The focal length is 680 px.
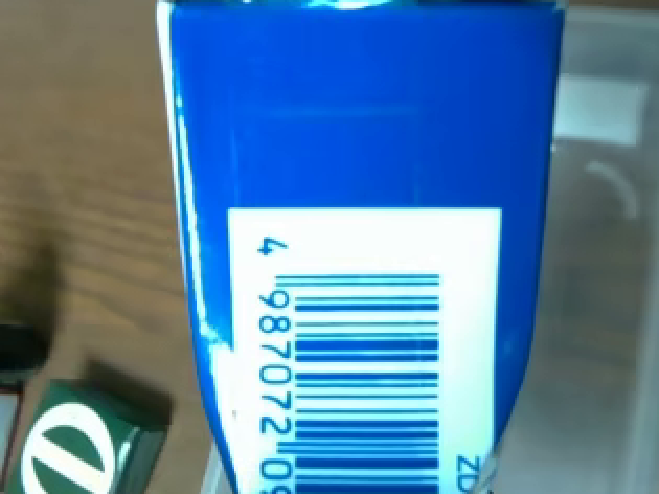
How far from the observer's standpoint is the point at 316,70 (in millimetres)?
62

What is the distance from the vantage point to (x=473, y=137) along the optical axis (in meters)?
0.062

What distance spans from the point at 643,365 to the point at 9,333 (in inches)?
12.41

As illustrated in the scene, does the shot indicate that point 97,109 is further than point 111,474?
Yes

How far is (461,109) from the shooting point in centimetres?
6.2

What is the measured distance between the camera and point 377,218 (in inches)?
2.55

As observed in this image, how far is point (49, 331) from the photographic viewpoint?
0.393 metres

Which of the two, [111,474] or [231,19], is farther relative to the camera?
[111,474]

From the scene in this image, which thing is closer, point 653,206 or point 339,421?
point 339,421

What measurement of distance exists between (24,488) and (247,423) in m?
0.328

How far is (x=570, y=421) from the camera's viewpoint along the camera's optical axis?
0.277 m

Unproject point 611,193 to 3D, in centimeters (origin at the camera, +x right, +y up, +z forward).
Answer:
(12.3, 2.3, 28.8)

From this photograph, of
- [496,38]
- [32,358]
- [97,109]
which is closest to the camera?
[496,38]

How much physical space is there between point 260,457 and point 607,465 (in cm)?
24.1

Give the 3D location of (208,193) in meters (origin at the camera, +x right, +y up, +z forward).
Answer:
(-0.011, 0.005, 0.066)

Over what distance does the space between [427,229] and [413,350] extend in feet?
0.040

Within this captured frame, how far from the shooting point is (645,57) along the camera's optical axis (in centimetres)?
22.1

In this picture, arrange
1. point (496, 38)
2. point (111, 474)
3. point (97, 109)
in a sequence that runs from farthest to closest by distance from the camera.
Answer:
point (97, 109) → point (111, 474) → point (496, 38)

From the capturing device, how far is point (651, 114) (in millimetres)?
288

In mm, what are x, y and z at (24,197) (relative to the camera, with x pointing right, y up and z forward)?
(-186, 30, 423)

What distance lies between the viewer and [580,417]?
27.5 cm
